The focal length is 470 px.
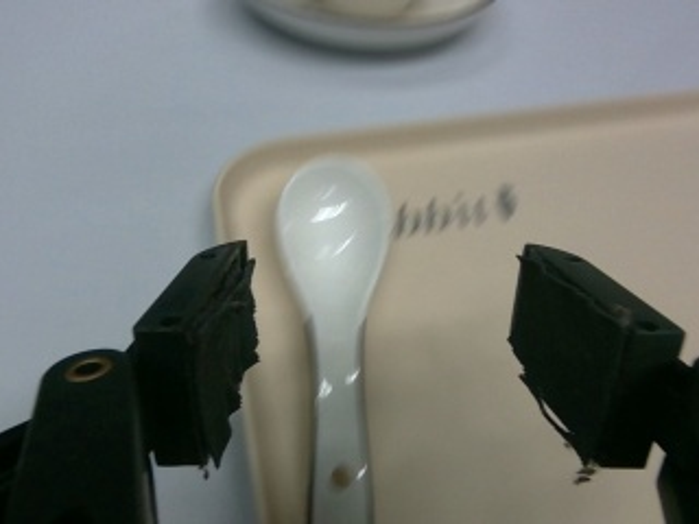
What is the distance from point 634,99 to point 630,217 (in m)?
0.08

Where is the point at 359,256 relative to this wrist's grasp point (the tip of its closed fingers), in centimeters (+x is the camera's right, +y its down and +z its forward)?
(-0.4, -0.9, 7.3)

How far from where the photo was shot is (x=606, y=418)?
7.4 centimetres

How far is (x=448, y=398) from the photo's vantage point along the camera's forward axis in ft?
0.51

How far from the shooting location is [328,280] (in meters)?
0.18

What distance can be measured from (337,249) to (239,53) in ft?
0.54

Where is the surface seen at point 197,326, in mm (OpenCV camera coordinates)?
(-23, 10, 72)

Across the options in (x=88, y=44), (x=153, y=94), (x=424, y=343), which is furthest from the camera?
(x=88, y=44)

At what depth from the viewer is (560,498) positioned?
0.462 ft

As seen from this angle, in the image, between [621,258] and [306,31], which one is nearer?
[621,258]

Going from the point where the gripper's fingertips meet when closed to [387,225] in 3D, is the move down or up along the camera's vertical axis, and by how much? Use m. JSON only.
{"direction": "up", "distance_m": 0.022}

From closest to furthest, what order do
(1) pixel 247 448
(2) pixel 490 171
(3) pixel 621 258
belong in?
(1) pixel 247 448 → (3) pixel 621 258 → (2) pixel 490 171

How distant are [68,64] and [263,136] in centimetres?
13.0

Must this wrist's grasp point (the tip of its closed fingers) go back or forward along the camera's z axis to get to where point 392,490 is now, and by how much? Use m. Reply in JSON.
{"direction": "forward", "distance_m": 0.026}

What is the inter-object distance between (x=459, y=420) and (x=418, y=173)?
113 millimetres

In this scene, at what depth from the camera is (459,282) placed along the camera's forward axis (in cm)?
18.4

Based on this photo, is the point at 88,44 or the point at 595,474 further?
the point at 88,44

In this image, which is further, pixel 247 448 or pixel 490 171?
pixel 490 171

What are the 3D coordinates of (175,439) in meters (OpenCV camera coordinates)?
(-0.027, 0.028, 0.072)

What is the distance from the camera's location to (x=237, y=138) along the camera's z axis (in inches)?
9.15

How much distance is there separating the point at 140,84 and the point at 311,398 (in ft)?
0.66

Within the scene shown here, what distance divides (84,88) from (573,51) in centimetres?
29.5

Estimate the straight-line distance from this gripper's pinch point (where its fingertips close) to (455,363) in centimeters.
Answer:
6.5

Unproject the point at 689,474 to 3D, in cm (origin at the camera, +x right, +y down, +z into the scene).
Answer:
(4.5, 2.8, 6.3)

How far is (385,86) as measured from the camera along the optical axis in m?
0.27

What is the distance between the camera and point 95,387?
6.3cm

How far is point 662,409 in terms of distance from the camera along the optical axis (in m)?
0.07
